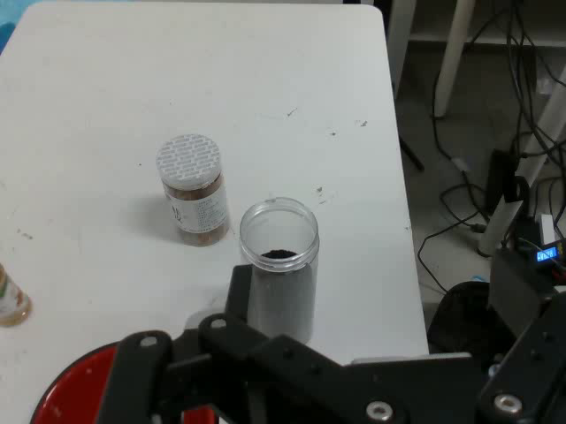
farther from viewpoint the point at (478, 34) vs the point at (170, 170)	point at (478, 34)
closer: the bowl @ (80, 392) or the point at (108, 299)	bowl @ (80, 392)
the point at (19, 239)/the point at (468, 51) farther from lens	point at (468, 51)
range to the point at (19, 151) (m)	0.698
